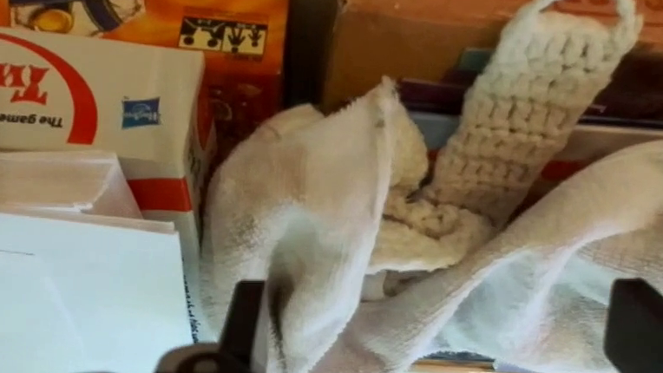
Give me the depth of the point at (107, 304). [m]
Looks like 0.253 m.
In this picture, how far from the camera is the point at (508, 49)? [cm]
Approximately 21.0 cm.
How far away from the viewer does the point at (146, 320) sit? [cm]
Depth: 26.6 cm.
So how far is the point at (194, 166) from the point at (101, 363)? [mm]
Looks like 148 mm.
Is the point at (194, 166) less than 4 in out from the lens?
no
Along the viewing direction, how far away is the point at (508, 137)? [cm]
Looks like 24.1 cm.
